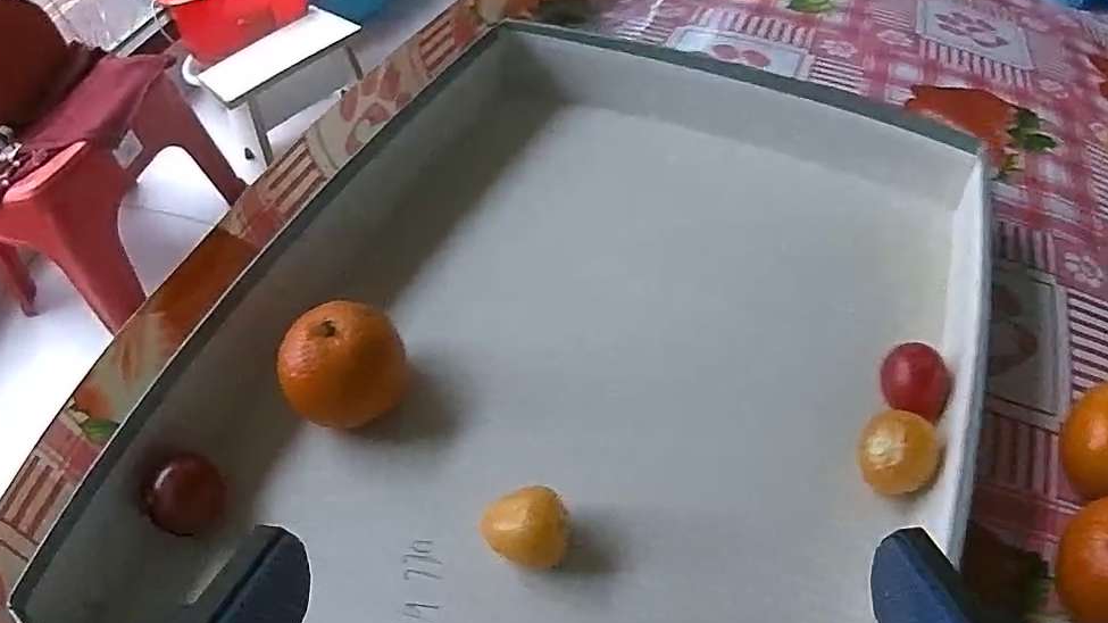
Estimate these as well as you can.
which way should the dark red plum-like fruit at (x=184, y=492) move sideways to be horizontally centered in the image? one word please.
right
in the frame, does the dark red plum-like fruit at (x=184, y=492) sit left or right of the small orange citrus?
left
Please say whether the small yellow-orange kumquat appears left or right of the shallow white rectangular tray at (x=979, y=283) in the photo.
left
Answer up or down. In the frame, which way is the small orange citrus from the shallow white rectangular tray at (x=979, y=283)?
down
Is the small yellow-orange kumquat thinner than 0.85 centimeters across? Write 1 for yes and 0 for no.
0
